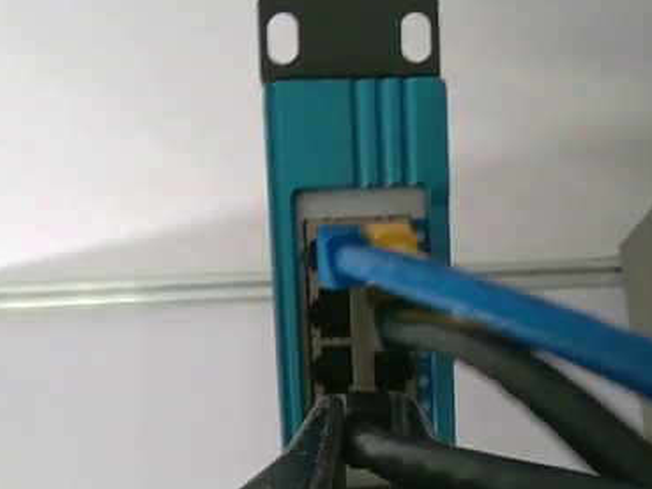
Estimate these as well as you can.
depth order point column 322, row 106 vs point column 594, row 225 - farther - Point column 594, row 225
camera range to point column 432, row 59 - 16.9 centimetres
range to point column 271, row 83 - 16.5 centimetres
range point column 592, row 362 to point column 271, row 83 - 11.1 centimetres
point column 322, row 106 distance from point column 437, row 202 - 3.5 centimetres
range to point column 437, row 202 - 16.5 centimetres
